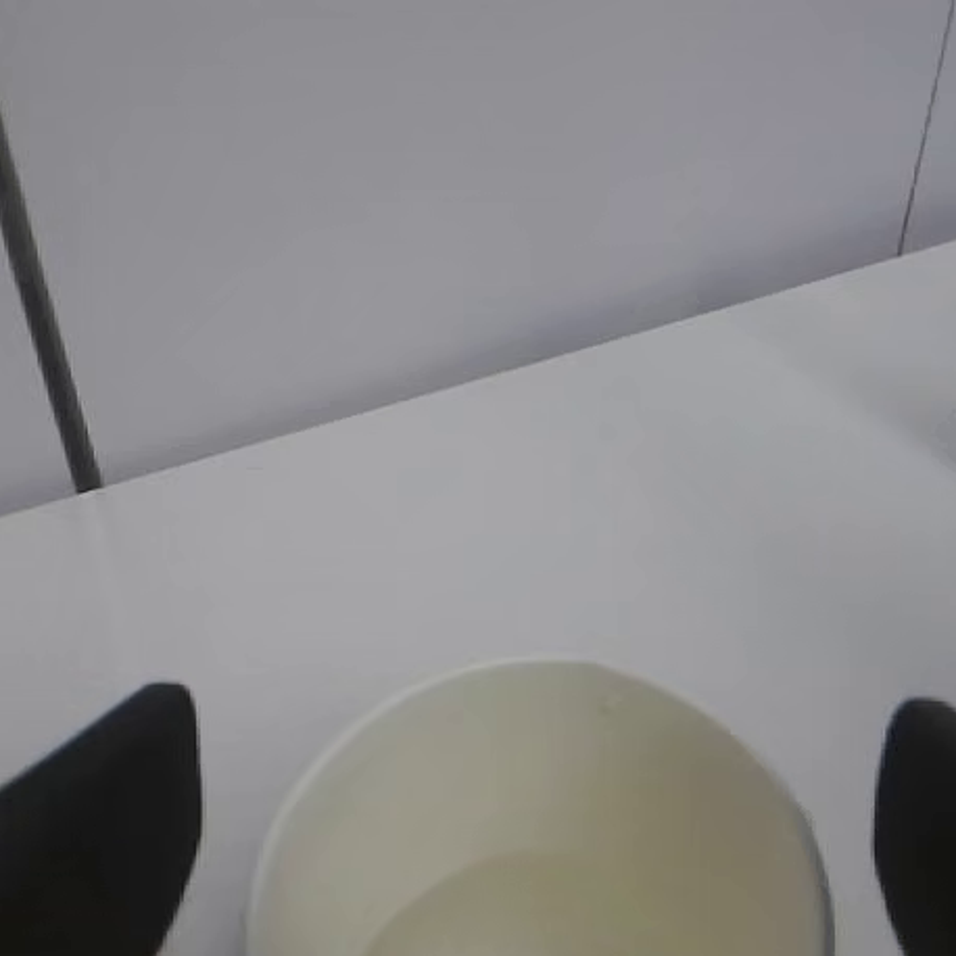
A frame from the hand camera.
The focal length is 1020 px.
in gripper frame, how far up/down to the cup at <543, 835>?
It's 1.7 inches down in the gripper's frame.
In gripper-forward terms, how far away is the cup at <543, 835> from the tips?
1.4 inches or so.
